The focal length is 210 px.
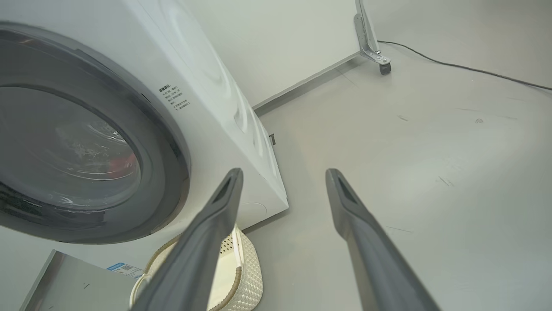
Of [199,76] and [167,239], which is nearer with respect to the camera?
[199,76]

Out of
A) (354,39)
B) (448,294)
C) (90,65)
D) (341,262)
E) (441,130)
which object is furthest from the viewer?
(354,39)

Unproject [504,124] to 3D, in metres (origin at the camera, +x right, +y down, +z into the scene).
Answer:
(0.573, -0.073, 0.502)

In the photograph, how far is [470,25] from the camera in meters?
0.827

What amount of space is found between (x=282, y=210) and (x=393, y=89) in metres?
0.610

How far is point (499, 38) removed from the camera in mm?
707

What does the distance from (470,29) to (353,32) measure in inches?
18.34

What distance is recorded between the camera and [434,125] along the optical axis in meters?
0.597

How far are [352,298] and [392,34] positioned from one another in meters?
1.186

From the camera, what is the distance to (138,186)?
0.427 metres

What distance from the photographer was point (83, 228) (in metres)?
0.439

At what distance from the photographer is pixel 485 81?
616mm

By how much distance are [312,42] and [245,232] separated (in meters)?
0.785

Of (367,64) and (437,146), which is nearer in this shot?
(437,146)

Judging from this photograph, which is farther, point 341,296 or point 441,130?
point 441,130

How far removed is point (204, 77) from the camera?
41.4cm

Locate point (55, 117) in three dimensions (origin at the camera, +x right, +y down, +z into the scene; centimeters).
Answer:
(-38.4, -6.4, 35.7)

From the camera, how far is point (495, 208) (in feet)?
1.311

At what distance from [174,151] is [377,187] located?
0.484 metres

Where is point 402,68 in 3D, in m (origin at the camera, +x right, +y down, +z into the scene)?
(0.513, -0.346, 0.843)

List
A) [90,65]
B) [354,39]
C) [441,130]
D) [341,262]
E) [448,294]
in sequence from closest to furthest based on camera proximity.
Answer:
[90,65] → [448,294] → [341,262] → [441,130] → [354,39]

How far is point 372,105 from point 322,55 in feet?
1.103

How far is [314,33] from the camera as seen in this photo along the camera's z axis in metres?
0.864
